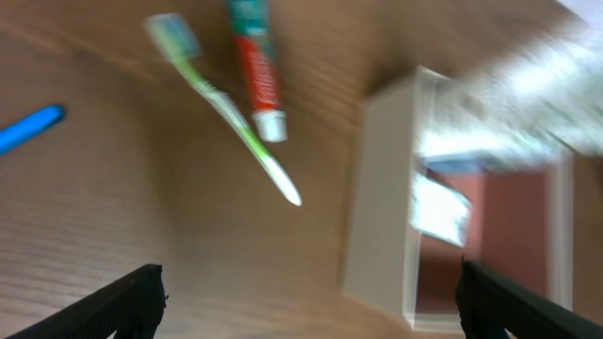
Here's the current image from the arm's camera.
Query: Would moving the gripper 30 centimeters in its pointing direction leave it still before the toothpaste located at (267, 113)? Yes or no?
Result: no
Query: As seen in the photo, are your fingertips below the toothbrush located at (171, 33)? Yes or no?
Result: Yes.
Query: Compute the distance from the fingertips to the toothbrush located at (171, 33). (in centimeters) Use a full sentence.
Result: From the fingertips, the distance to the toothbrush located at (171, 33) comes to 24.2 centimeters.
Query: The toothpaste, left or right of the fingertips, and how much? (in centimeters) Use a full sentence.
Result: Measured sideways from the fingers, the position of the toothpaste is 3.1 centimeters to the left.
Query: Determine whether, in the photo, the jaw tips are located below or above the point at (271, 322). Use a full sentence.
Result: The jaw tips appear above the point at (271, 322) in the photo.
